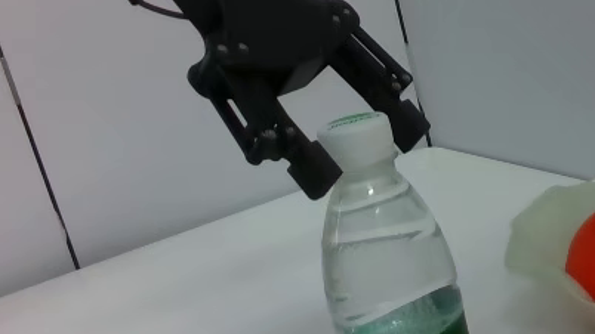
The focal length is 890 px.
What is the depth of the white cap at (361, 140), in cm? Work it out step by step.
True size ≈ 2.8 cm
Edges: (329, 153), (390, 129)
Size in pixels = √((390 - 329)² + (153 - 129)²) = 66 px
Depth = focal length · true size / size in pixels = 890 · 2.8 / 66 = 37.8 cm
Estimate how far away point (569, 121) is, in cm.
80.0
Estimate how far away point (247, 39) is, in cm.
38.5
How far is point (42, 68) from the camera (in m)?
0.857
